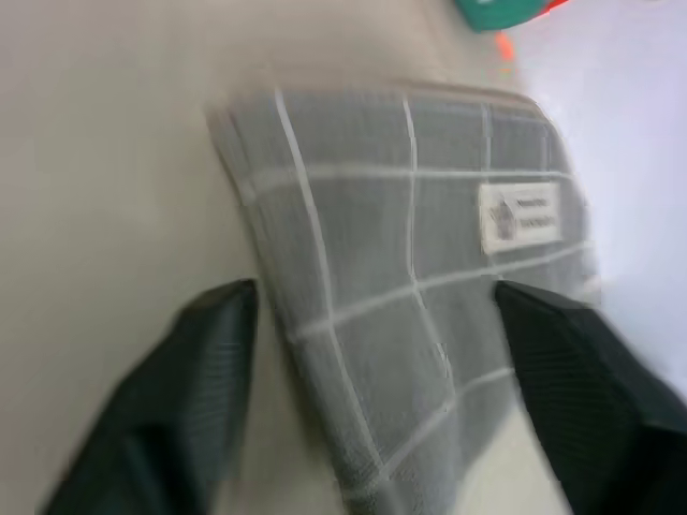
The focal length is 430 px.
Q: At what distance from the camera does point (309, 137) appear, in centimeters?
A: 11.1 cm
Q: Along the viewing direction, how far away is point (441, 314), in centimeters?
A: 13.9 cm
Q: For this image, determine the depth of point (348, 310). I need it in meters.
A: 0.106 m
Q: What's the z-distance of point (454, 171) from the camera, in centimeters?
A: 15.6 cm
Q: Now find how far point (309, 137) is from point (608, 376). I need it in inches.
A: 3.3 in
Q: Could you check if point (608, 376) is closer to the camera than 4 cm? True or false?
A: False
